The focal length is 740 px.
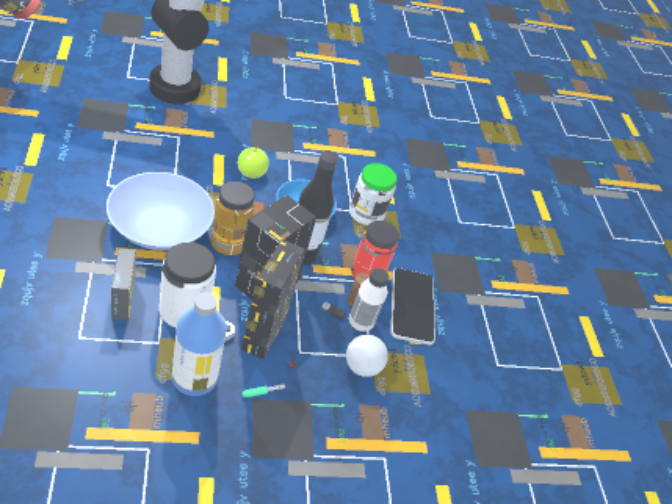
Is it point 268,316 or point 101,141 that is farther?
point 101,141

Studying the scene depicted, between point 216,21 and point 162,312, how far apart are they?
928 millimetres

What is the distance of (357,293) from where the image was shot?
123.2cm

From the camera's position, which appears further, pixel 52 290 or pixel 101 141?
pixel 101 141

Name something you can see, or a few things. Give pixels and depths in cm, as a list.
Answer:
- bottle (199, 346): 101.3 cm

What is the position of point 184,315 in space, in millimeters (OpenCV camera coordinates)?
(-212, 89, 1026)

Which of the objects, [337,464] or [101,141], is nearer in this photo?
[337,464]

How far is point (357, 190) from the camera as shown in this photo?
1.40 meters

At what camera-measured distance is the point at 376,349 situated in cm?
115.9

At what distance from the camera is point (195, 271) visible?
110.2 cm

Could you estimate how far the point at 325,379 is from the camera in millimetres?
1177

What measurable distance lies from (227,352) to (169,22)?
678mm

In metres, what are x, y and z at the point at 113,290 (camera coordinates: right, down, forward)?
(-0.338, 0.058, 1.114)

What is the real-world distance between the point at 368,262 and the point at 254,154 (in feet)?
1.08

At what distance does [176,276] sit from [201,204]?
0.891ft

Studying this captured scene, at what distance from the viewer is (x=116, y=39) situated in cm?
167.5

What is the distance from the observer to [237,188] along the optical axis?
4.085 ft

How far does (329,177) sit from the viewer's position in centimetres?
120.7
